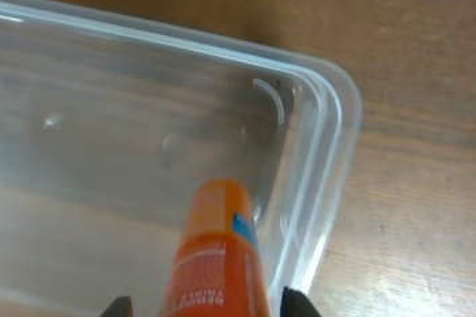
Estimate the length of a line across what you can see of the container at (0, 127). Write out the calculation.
True span: about 20.9 cm
Opposite edges: (4, 294), (65, 5)
Span in pixels = sqrt((65 - 4)^2 + (294 - 5)^2) = 295 px
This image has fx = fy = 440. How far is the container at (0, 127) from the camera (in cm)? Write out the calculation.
Depth = focal length * true span / span in pixels = 440 * 20.9 / 295 = 31.2 cm
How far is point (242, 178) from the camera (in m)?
0.278
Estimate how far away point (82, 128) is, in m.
0.286
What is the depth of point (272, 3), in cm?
25.3
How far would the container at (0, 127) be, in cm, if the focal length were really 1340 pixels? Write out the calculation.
Depth = focal length * true span / span in pixels = 1340 * 20.9 / 295 = 94.9 cm
